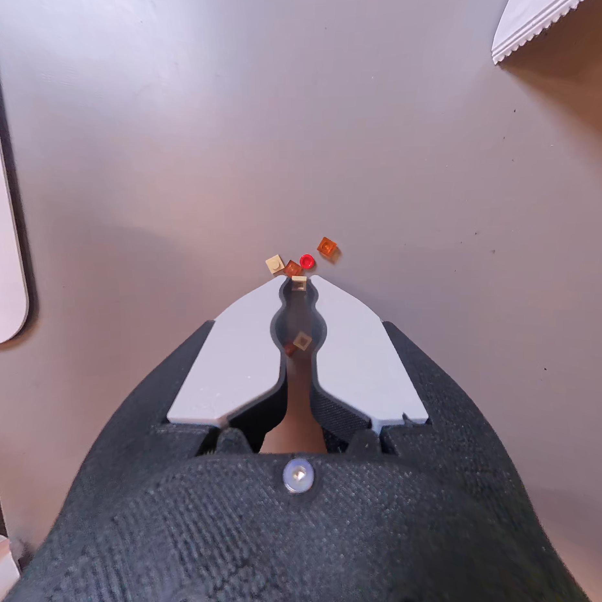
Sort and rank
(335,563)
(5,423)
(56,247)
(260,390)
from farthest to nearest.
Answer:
(5,423) → (56,247) → (260,390) → (335,563)

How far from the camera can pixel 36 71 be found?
12.4 centimetres

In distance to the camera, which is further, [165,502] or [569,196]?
[569,196]

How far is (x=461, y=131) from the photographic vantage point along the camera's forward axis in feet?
0.431

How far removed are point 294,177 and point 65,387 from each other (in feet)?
0.601

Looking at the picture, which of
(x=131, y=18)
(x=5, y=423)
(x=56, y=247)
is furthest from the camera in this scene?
(x=5, y=423)

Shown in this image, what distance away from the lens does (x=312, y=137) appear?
0.432 feet

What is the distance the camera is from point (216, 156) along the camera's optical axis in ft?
0.437

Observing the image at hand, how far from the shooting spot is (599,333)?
0.503 feet

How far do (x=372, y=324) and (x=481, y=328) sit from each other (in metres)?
0.099

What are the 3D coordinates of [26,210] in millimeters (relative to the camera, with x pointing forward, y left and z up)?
(137, 146, 48)

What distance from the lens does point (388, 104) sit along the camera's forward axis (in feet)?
0.422

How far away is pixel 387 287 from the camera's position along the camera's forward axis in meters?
0.148

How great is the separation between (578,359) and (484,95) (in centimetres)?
15.8

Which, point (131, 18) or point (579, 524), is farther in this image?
point (579, 524)

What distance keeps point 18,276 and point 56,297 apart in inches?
0.76

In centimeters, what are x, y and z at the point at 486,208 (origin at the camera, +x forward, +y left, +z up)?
(13.9, -9.9, 5.0)

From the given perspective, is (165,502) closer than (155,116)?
Yes

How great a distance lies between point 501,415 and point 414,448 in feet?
0.495

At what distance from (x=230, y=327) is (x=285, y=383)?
30 mm

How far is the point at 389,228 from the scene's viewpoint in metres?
0.141

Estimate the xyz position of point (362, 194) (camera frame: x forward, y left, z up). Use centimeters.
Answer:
(13.8, -3.3, 5.7)

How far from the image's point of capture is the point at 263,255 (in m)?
0.144
